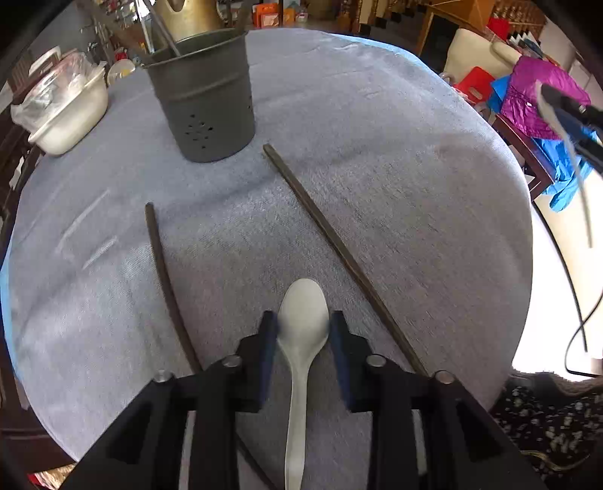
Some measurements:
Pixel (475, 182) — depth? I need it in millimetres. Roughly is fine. 160 millimetres
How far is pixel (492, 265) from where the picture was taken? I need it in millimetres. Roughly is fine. 133 millimetres
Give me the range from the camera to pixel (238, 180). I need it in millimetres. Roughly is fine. 149 millimetres
